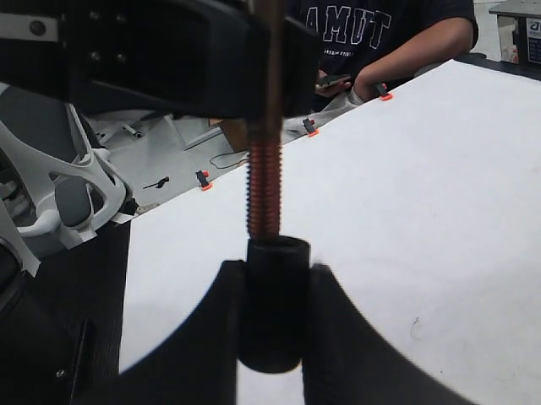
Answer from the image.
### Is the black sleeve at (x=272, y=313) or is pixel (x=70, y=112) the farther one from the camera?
Pixel (x=70, y=112) is farther.

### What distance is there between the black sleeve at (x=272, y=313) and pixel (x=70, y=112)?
145.1 centimeters or so.

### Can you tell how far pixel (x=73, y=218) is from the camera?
100.2 centimeters.

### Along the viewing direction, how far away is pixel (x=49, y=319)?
Close to 42.0 centimeters.

